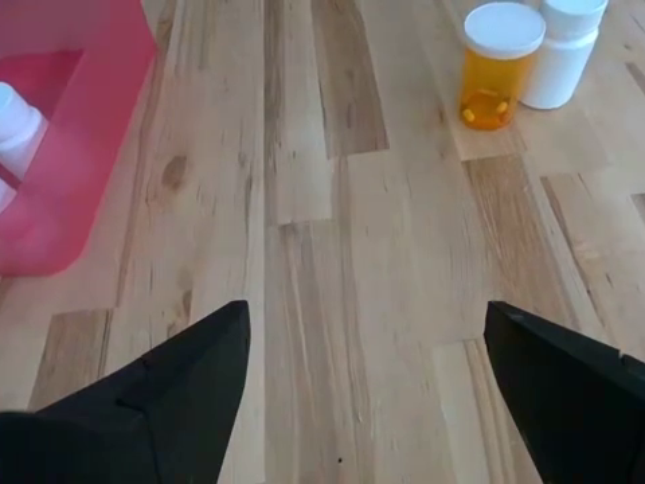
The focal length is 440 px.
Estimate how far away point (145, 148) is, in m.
0.329
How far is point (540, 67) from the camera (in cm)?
27.6
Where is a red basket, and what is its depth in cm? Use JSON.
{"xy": [66, 47], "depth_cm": 40.0}
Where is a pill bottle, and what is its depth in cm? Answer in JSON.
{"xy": [505, 26], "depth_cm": 25.0}
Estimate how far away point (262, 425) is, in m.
0.217
